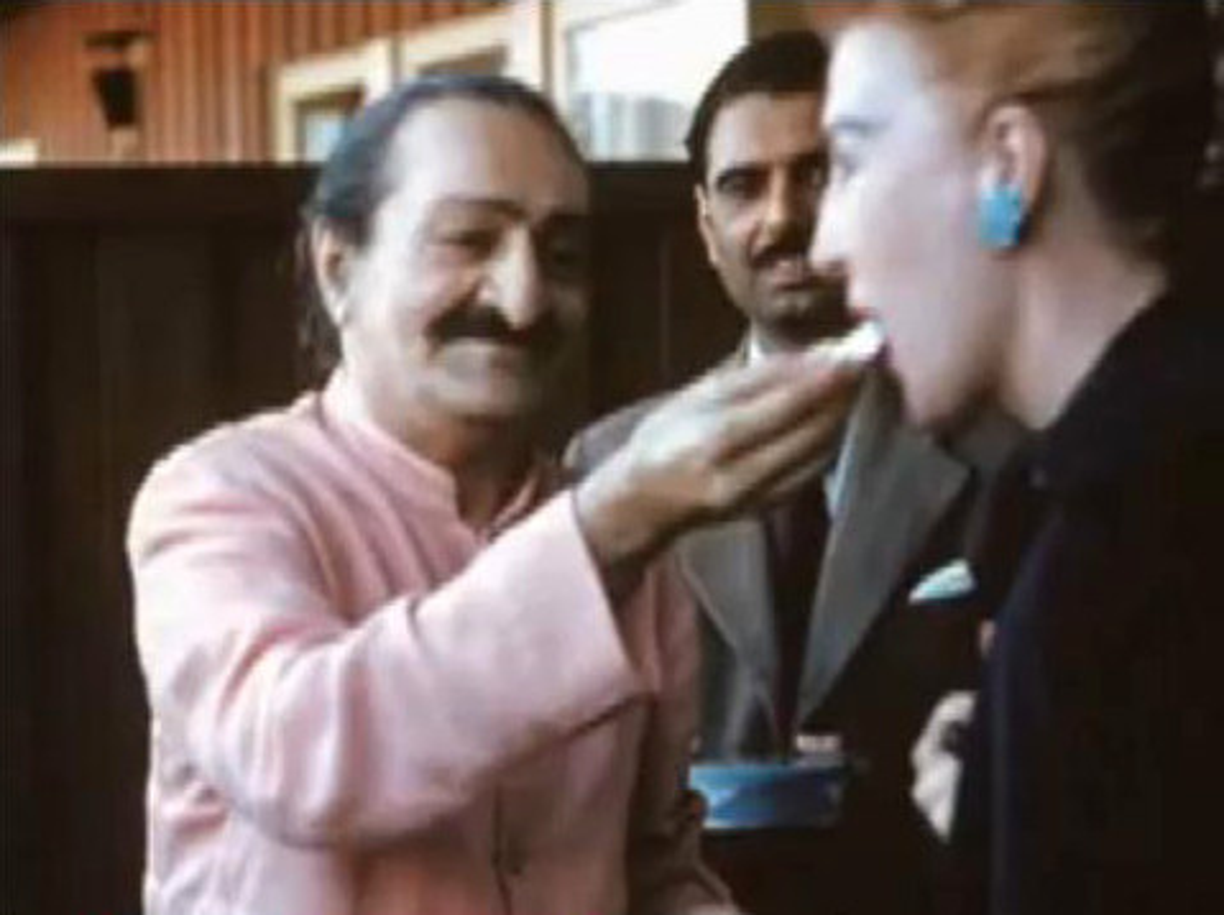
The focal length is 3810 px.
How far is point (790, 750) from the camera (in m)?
2.98
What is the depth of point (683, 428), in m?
2.45
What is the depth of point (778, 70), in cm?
295.5
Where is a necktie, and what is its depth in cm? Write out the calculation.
Location: (793, 586)
Edges: (783, 750), (808, 481)
Span in pixels = √((808 - 783)² + (750 - 481)²) = 270 px
Actual span ≈ 21.0 cm
Distance from the camera = focal length × actual span / span in pixels = 3810 × 21.0 / 270 = 296.3 cm
